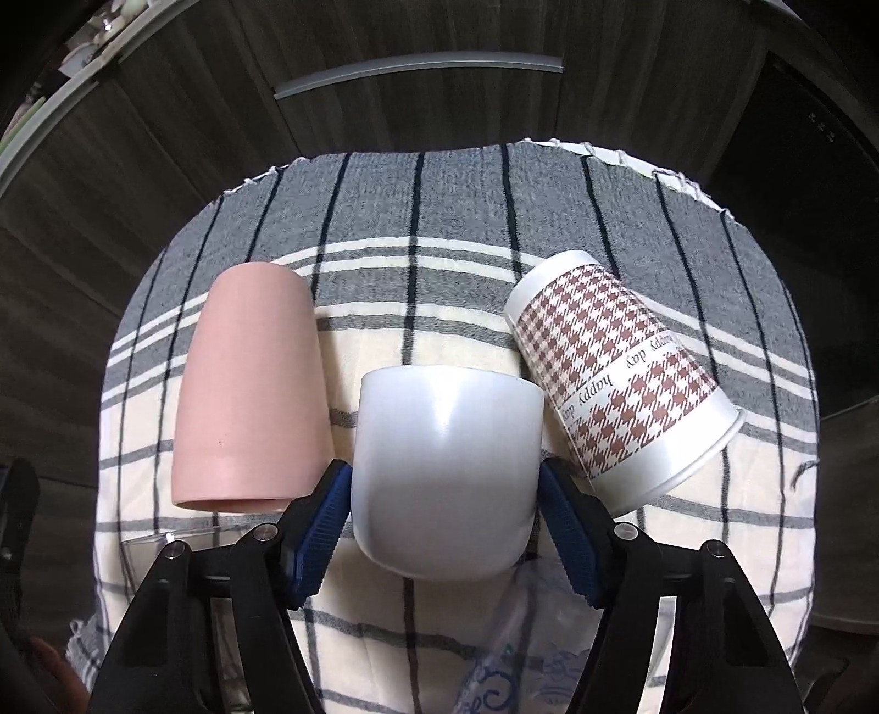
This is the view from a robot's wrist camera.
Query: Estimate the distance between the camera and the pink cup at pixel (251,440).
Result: 9.7 centimeters
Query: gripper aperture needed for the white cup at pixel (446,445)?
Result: 5.8 centimeters
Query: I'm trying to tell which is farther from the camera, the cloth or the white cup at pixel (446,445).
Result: The cloth
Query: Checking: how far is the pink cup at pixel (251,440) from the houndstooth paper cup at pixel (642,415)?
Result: 12.4 centimeters
